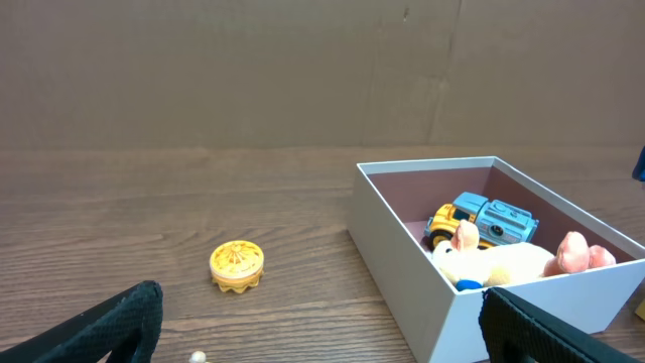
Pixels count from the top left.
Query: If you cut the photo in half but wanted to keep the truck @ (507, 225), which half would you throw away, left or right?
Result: left
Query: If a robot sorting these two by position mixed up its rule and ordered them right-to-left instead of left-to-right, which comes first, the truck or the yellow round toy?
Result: the truck
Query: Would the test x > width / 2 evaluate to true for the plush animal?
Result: yes
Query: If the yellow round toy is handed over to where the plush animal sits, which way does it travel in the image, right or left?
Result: right
